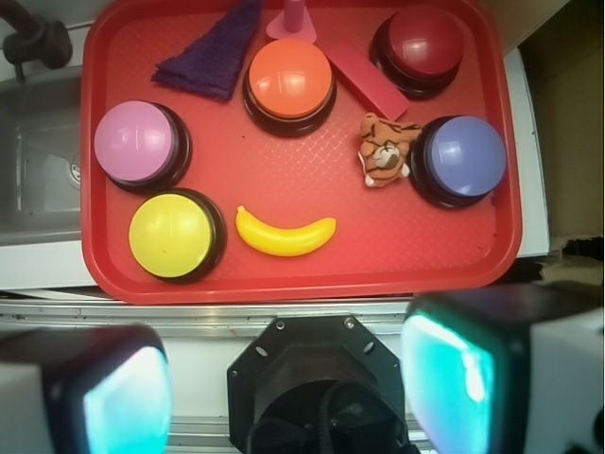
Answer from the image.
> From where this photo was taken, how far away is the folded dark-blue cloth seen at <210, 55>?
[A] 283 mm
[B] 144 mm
A
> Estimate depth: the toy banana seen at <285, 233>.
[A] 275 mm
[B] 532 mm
A
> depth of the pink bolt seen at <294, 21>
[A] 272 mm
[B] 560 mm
A
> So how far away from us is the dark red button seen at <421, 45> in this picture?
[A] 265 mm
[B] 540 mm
A
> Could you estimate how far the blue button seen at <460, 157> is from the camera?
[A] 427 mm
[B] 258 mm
B
